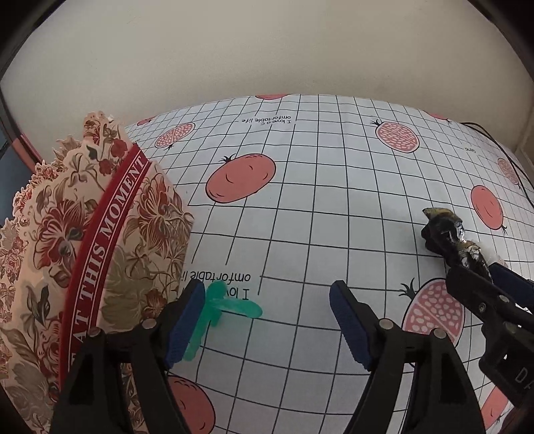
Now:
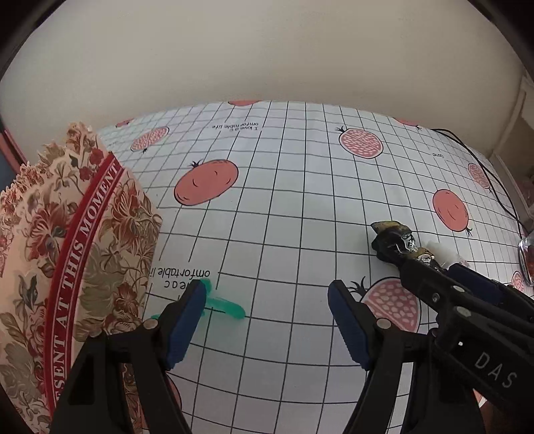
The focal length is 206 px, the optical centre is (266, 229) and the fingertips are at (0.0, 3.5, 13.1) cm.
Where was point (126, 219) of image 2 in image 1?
[155, 218]
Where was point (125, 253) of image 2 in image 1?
[154, 256]
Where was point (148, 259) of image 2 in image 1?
[179, 261]
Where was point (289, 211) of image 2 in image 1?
[334, 208]
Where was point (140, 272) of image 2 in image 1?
[170, 276]
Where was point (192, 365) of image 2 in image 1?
[228, 378]
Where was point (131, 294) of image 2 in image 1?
[161, 302]
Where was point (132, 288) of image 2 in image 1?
[162, 295]
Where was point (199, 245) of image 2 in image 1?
[237, 246]
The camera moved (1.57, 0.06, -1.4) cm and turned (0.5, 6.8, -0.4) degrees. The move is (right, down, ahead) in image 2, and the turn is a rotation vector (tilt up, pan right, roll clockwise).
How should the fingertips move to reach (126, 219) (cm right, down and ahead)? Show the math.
Match in image 1: (155, 218)
Lens distortion: too large to triangulate
Depth ~ 12.3 cm
Right of the camera ~ -10.0 cm
Down from the camera ~ -0.7 cm
Offset = (right, down, depth) - fingertips = (-10.0, -0.7, 12.3) - (0.0, 3.5, 13.1) = (-10.0, -4.2, -0.8) cm
If I closed now, would that point be between the fingertips? no
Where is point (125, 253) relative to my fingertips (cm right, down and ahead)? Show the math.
Match in image 1: (154, 256)
Lens distortion: too large to triangulate
Depth ~ 12.0 cm
Right of the camera ~ -9.9 cm
Down from the camera ~ 1.7 cm
Offset = (right, down, depth) - fingertips = (-9.9, 1.7, 12.0) - (0.0, 3.5, 13.1) = (-9.9, -1.8, -1.1) cm
If I closed now, would that point be between the fingertips? no
